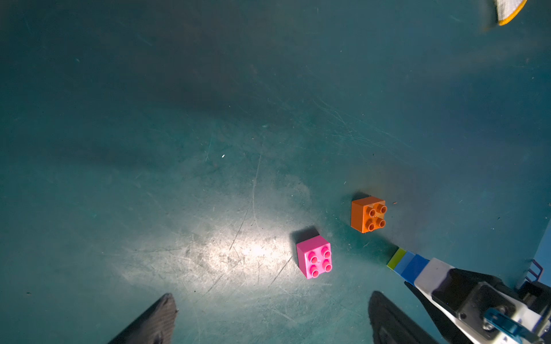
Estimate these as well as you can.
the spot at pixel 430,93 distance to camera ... 0.228 meters
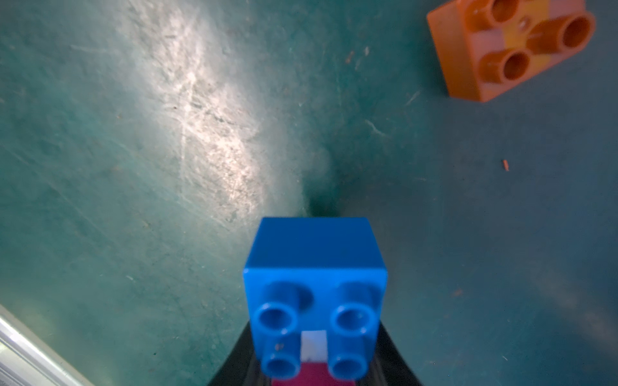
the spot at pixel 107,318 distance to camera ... 0.145 meters
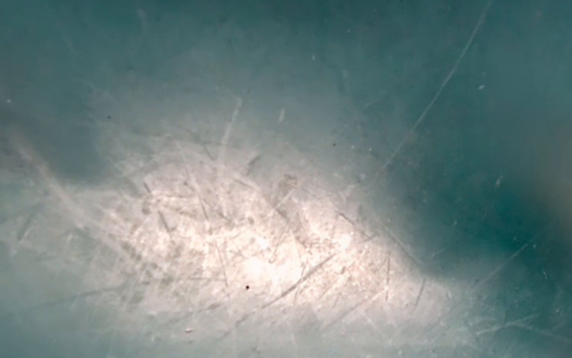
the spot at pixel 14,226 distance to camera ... 0.137 meters
